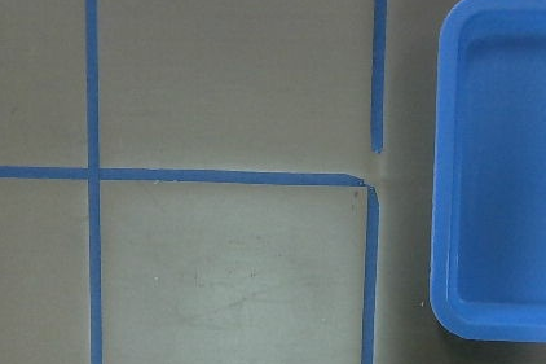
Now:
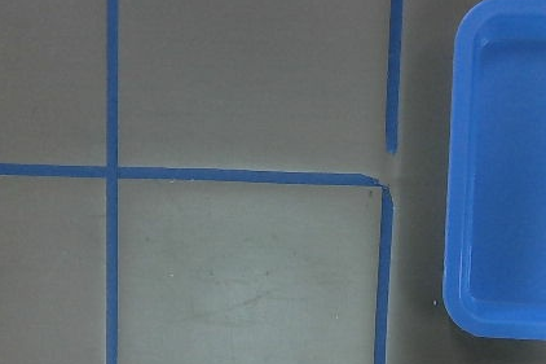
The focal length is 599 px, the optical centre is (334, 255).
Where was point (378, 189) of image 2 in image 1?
[364, 190]
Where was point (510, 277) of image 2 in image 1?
[499, 278]
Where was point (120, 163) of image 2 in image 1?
[102, 165]
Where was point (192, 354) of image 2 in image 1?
[177, 357]
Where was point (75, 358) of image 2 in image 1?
[60, 362]
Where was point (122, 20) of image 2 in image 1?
[101, 18]
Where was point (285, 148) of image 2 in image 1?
[269, 148]
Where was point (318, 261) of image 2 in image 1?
[304, 262]
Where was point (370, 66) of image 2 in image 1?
[355, 64]
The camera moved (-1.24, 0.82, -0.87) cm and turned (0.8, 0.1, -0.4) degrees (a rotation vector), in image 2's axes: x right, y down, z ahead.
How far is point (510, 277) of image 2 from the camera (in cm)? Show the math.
In image 1: (499, 278)
Lens distortion: small
Without the rotation = (499, 278) rotated by (-0.8, -0.1, 0.4) degrees = (498, 288)
Shift in x = 498 - 510 = -12 px
Pixels from centre = 498 - 334 = 164 px
Depth = (focal length * move right - pixels from centre * move ahead) / shift = (599 * (-1.24) - 164 * (-0.87)) / (-12) = (-742.76 - (-142.68)) / (-12) = -600.08 / (-12) = 50.0 cm
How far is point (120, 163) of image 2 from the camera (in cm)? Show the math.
In image 1: (102, 165)
Lens distortion: small
Without the rotation = (102, 165) rotated by (-0.8, -0.1, 0.4) degrees = (102, 172)
Shift in x = 102 - 120 = -18 px
Pixels from centre = 102 - 334 = -232 px
Depth = (focal length * move right - pixels from centre * move ahead) / shift = (599 * (-1.24) - (-232) * (-0.87)) / (-18) = (-742.76 - 201.84) / (-18) = -944.6 / (-18) = 52.5 cm
